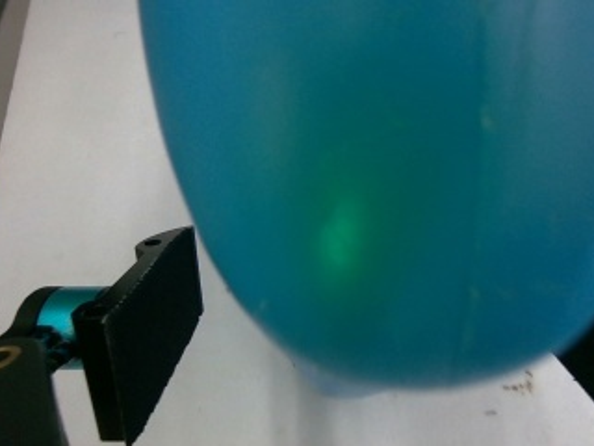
By my estimate, the spot at column 67, row 110 is 23.3 cm from the camera.
The 3D distance between the spot at column 214, row 296 and the spot at column 116, row 264 comes to 5.1 cm.
From the lens, the spot at column 36, row 318 is about 7.1 cm away.
The spot at column 116, row 264 is at a depth of 19.5 cm.
The distance between the lens and the spot at column 214, row 296 is 18.7 cm.
